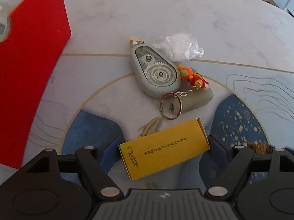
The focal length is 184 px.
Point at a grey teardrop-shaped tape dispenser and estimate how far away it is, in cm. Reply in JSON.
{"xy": [155, 71], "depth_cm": 21.5}
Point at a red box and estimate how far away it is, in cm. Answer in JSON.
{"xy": [19, 67], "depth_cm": 13.7}
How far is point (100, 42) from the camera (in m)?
0.248
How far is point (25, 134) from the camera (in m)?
0.156
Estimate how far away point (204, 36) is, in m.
0.288
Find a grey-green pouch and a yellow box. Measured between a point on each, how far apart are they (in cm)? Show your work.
Grey-green pouch: pixel (196, 99), depth ~ 19.8 cm
Yellow box: pixel (163, 148), depth ~ 13.4 cm
Offset in the image plane ~ 5.0 cm
Depth offset = 19.8 - 13.4 = 6.4 cm
Total distance = sqrt(offset in the image plane**2 + depth offset**2) = sqrt(5.0**2 + 6.4**2) = 8.1 cm
